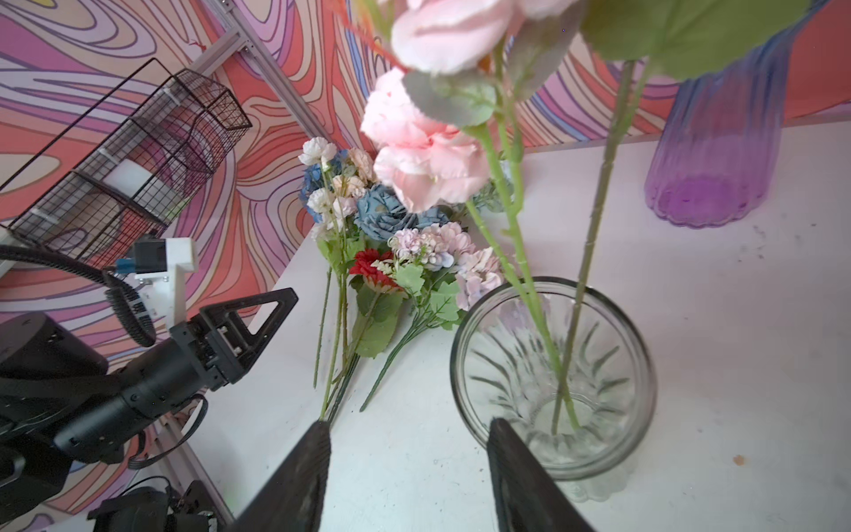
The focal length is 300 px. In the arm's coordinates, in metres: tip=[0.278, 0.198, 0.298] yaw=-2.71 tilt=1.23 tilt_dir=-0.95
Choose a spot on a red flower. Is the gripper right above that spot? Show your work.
Red flower: at (376, 279)
Spot straight below the gripper: (543, 504)
Error right in the image ≈ -0.129 m
Error up in the image ≈ 0.222 m
Image right, in the arm's axes = (cos(yaw), sin(yaw)) = (cos(-2.71), sin(-2.71)) = (-0.908, -0.418)
Image up, in the arm's axes = (-sin(yaw), cos(yaw)) = (0.418, -0.908)
Move = error right · image right + error up · image up = -0.129 · (-0.908, -0.418) + 0.222 · (0.418, -0.908) = (0.210, -0.148) m
Target = tip + move = (0.278, 0.198) + (0.210, -0.148) = (0.488, 0.050) m
Length of the move = √(0.210² + (-0.148)²) = 0.257 m
Lined up (within 0.02 m)? 0.257 ≥ 0.02, so no
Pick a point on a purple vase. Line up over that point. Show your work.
Purple vase: at (716, 150)
Spot straight below the gripper: (543, 504)
Error right in the image ≈ 0.249 m
Error up in the image ≈ 0.242 m
Image right, in the arm's axes = (cos(yaw), sin(yaw)) = (cos(-2.71), sin(-2.71)) = (-0.908, -0.418)
Image up, in the arm's axes = (-sin(yaw), cos(yaw)) = (0.418, -0.908)
Move = error right · image right + error up · image up = 0.249 · (-0.908, -0.418) + 0.242 · (0.418, -0.908) = (-0.125, -0.324) m
Target = tip + move = (0.278, 0.198) + (-0.125, -0.324) = (0.153, -0.126) m
Length of the move = √((-0.125)² + (-0.324)²) = 0.347 m
Lined up to begin with (within 0.02 m)? 0.347 ≥ 0.02, so no
